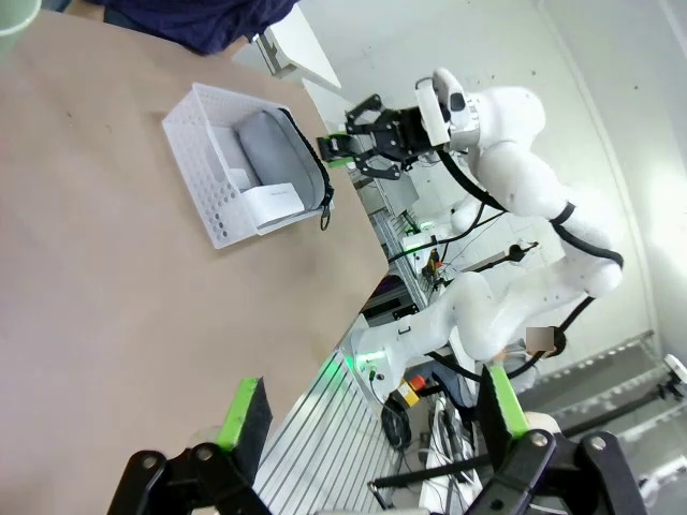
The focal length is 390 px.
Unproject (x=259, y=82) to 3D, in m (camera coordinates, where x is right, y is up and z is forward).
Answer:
(-0.189, 0.407, 0.796)

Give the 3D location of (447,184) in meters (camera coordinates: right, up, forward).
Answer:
(0.882, 0.678, 3.195)

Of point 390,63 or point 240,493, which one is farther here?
point 390,63

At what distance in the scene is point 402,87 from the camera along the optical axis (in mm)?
3210

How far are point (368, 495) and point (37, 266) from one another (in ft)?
2.774

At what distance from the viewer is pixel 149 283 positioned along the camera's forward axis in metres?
0.365

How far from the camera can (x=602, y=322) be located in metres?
3.073

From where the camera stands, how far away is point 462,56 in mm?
2901

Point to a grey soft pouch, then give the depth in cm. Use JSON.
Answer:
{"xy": [281, 161], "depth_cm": 62.1}

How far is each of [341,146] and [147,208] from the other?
281 millimetres

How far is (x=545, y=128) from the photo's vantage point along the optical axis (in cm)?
282.2

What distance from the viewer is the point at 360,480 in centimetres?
81.3

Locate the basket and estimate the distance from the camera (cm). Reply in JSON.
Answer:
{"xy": [199, 161], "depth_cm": 45.0}

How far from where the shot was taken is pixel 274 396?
47.5cm

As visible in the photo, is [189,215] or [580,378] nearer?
[189,215]

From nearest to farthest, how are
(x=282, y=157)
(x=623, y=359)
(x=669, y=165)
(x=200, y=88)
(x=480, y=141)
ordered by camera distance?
(x=200, y=88)
(x=480, y=141)
(x=282, y=157)
(x=669, y=165)
(x=623, y=359)

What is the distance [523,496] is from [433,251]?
7.453 ft

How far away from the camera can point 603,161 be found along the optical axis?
8.800 ft

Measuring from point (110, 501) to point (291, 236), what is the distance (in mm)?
515
